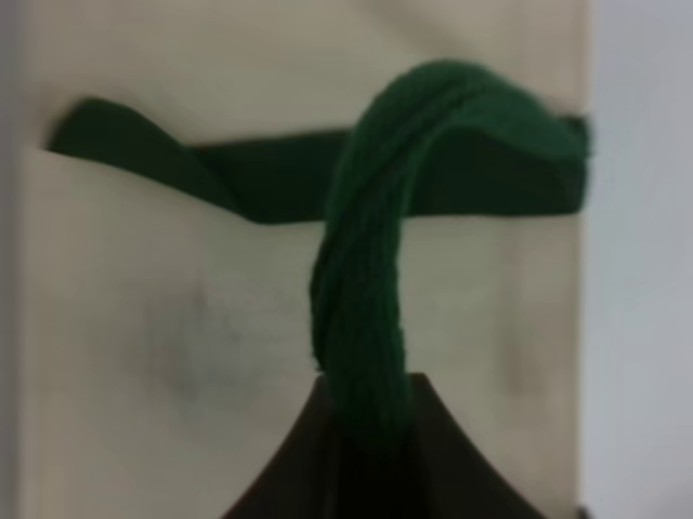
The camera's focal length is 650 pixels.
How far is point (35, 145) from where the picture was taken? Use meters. 0.300 meters
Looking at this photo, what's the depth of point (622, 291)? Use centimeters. 37.9 centimeters
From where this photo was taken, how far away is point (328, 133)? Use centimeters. 31.0 centimeters
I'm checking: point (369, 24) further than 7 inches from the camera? Yes
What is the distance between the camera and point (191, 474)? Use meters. 0.314 meters
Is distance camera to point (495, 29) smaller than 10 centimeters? No
